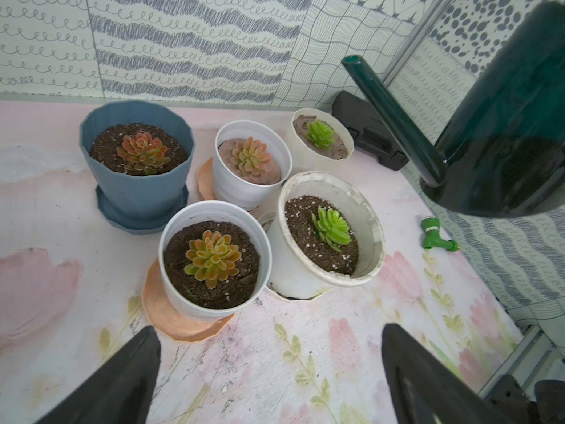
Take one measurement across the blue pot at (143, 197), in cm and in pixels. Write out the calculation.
Real size ≈ 13.8 cm
Edges: (96, 179), (191, 129)
Apparent size = √((191 − 96)² + (179 − 129)²) = 107 px
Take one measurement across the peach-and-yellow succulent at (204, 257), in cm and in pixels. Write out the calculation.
Real size ≈ 5.6 cm
Edges: (186, 254), (235, 264)
Apparent size = √((235 − 186)² + (264 − 254)²) = 50 px
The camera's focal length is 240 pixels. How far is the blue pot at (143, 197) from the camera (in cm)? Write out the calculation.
Depth = focal length × real size / apparent size = 240 × 13.8 / 107 = 31.0 cm
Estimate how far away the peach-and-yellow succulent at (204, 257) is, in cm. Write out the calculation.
Depth = focal length × real size / apparent size = 240 × 5.6 / 50 = 26.9 cm
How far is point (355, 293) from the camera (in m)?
0.460
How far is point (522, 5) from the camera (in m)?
0.541
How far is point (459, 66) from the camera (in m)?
0.656
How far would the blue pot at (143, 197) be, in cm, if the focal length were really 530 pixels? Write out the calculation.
Depth = focal length × real size / apparent size = 530 × 13.8 / 107 = 68.4 cm
